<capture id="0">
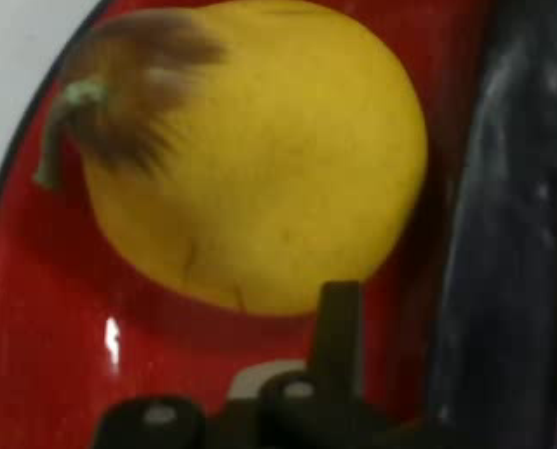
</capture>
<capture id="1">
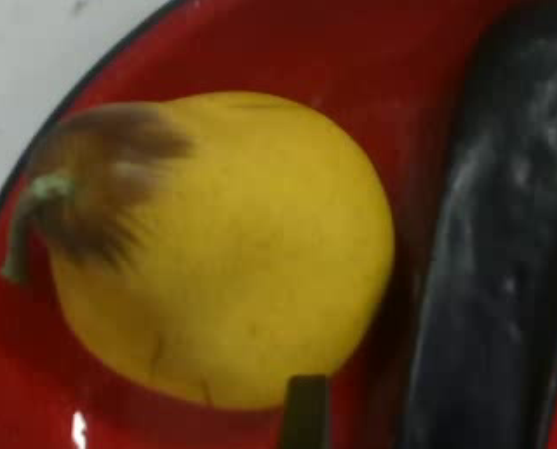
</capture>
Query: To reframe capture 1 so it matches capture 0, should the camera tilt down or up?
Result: Down.
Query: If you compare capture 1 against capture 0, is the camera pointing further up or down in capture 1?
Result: Up.
